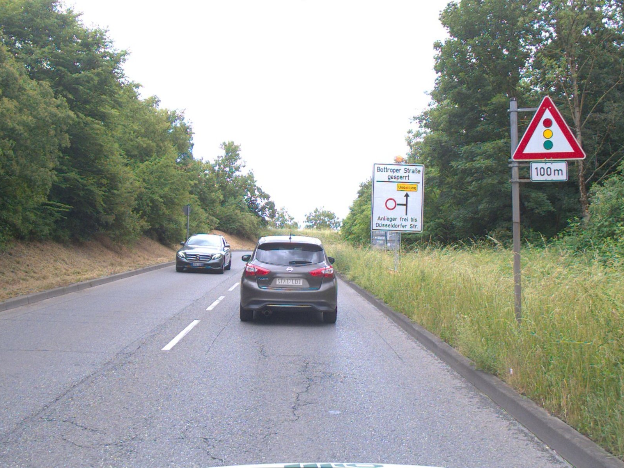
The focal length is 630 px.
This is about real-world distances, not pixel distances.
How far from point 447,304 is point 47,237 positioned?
1603 centimetres

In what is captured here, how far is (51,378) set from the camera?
21.8ft

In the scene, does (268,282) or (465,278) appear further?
(268,282)

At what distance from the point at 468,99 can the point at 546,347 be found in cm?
2455

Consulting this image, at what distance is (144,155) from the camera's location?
32.7m

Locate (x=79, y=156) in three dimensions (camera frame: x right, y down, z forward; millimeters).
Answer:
(-8621, -2724, 23210)

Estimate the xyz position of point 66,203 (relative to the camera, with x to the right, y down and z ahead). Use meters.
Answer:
(-8.76, -1.03, 22.27)

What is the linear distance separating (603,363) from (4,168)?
1211 cm

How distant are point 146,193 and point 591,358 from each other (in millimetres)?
27854

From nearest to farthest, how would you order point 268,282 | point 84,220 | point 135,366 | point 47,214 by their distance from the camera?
point 135,366, point 268,282, point 47,214, point 84,220

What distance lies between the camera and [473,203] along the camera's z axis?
3102cm

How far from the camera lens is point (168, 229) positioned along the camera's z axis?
38.9 meters

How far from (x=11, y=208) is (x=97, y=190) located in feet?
15.4

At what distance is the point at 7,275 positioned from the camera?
16.0 metres

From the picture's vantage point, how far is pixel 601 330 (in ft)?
16.0

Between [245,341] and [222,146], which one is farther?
[222,146]

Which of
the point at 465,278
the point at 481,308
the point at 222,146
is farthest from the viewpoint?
the point at 222,146

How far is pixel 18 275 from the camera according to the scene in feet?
54.5

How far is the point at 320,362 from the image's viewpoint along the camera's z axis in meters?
7.84

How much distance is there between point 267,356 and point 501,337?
2934mm

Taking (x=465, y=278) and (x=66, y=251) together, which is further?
(x=66, y=251)

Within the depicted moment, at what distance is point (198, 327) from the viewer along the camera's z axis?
10.4m

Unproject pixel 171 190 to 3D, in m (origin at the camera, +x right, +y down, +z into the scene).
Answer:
(-7.30, -2.17, 32.61)
